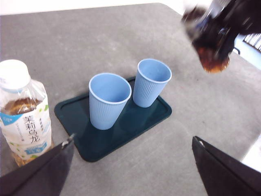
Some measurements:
<question>How far are the tips of the gripper jaws from the tray @ (123, 134)?</question>
<answer>12.0 inches.</answer>
<question>How far should the hand move laterally to line up with the bottle @ (24, 118)?</question>
<answer>Left by 5.1 inches.</answer>
<question>how far ahead of the gripper tips is the bottle @ (24, 118) along its axis</question>
<answer>3.6 inches.</answer>
